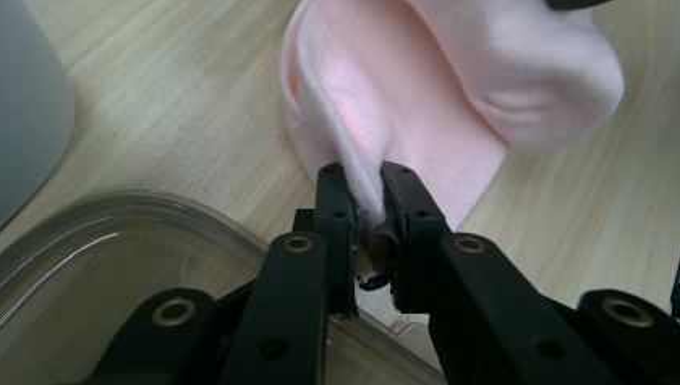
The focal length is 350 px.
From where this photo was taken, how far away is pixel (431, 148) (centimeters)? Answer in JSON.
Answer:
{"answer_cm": 11.2}
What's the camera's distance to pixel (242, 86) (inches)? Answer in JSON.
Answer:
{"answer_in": 4.5}
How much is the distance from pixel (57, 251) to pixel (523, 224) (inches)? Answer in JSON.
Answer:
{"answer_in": 5.8}
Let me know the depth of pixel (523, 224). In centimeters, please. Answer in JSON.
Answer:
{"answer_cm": 13.2}
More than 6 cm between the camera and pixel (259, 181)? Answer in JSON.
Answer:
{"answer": true}
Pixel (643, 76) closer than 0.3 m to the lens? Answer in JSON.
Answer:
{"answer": true}
